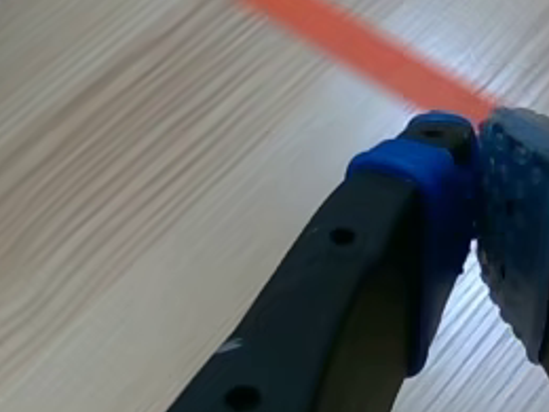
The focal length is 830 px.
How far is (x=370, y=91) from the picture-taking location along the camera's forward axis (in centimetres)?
30.1

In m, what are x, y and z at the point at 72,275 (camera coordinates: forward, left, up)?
(0.298, 0.067, -0.023)

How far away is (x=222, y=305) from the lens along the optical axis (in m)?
0.28

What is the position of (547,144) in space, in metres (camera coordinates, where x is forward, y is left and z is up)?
(0.096, -0.032, 0.007)

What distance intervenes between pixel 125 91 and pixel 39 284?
80mm

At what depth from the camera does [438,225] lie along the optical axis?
0.10 metres

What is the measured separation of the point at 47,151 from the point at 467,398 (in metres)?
0.18

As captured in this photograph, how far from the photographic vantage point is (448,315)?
25.2 cm

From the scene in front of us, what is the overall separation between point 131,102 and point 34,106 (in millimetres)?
40

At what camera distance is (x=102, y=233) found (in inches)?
11.94

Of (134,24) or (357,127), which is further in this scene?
(134,24)

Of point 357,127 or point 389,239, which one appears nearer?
point 389,239

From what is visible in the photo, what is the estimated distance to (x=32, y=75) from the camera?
350 mm

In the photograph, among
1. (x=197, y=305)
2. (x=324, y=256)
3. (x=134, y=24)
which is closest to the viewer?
(x=324, y=256)

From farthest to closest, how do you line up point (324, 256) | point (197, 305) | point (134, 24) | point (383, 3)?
point (134, 24)
point (383, 3)
point (197, 305)
point (324, 256)

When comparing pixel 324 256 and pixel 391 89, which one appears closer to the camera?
pixel 324 256

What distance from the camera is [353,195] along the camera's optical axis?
92 mm

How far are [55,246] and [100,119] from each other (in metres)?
0.05

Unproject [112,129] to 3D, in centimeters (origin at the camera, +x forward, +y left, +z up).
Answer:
(32.5, 6.0, 2.9)

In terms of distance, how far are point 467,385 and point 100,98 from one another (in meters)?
0.18

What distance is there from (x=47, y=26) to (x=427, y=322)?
0.975 feet

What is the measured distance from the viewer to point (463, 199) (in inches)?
4.18

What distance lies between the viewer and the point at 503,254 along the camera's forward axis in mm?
106
